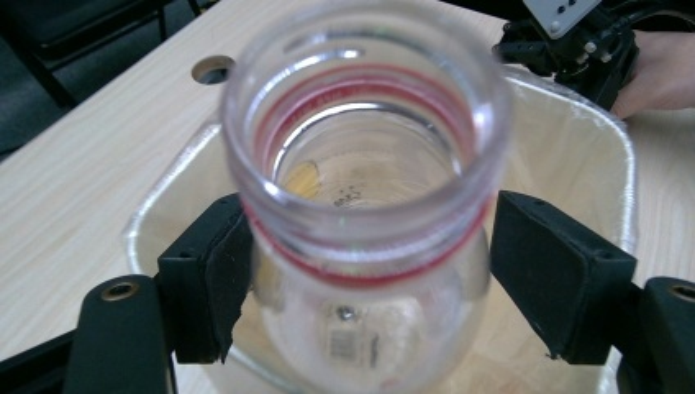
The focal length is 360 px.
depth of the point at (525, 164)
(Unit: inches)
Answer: Roughly 7.4 in from the viewpoint.
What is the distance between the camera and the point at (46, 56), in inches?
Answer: I'd say 31.3 in.
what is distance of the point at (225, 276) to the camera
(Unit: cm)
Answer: About 7.6 cm.
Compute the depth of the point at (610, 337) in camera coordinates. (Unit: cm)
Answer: 7.0 cm, roughly.
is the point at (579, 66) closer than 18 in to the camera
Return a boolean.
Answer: True
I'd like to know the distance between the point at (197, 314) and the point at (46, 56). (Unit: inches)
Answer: Estimated: 40.5 in.
